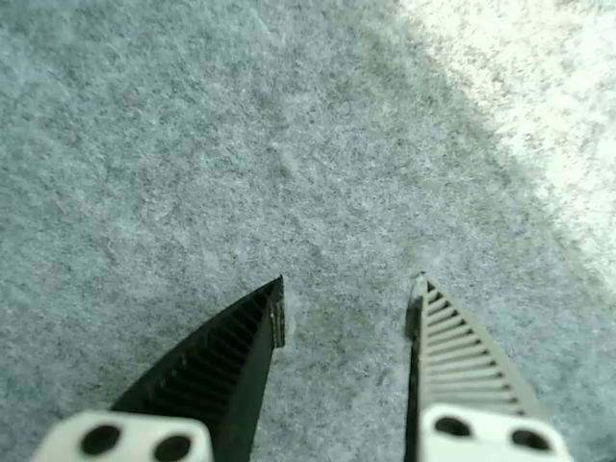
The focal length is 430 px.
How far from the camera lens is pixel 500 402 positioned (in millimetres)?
78

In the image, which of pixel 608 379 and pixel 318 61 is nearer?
pixel 318 61

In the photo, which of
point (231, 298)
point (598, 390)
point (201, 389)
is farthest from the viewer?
point (598, 390)

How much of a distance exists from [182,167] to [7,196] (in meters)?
0.059

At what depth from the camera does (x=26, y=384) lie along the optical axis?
16.9 cm

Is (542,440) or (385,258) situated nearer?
(542,440)

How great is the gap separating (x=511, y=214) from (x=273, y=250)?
0.272ft

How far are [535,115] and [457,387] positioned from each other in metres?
0.097

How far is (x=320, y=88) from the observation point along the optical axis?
13.3 centimetres

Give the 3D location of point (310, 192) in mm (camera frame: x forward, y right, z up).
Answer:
(145, 1, 13)

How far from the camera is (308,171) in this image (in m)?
0.142

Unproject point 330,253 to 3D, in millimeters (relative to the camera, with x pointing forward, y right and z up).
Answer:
(153, 8, -8)

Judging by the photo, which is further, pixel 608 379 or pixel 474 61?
pixel 608 379

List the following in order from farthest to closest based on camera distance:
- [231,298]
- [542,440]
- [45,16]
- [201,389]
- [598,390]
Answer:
[598,390] → [231,298] → [45,16] → [201,389] → [542,440]

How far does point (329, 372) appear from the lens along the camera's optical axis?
0.172 m

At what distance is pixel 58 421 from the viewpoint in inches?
6.81

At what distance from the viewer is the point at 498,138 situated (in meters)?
0.141

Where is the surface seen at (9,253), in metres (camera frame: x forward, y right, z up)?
(0.150, -0.103, -0.008)

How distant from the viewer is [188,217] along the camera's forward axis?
0.147 metres

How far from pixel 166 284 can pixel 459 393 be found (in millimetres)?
109

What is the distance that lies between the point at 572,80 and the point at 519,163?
0.029 meters

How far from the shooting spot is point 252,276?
0.155 m

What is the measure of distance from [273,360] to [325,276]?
4.1cm
